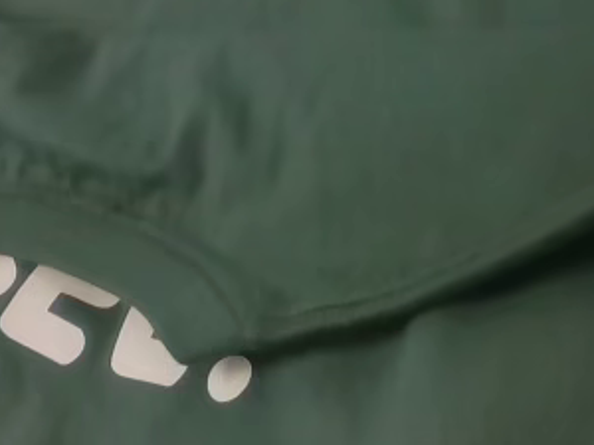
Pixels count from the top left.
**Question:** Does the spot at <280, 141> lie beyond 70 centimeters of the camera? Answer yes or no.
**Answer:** No.

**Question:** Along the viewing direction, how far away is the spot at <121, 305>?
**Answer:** 35.9 centimeters.

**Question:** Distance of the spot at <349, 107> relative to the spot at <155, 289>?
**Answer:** 7.8 centimeters.

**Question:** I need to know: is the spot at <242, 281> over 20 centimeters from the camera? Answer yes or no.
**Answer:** Yes.

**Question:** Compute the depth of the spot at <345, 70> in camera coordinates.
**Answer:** 35.5 centimeters.

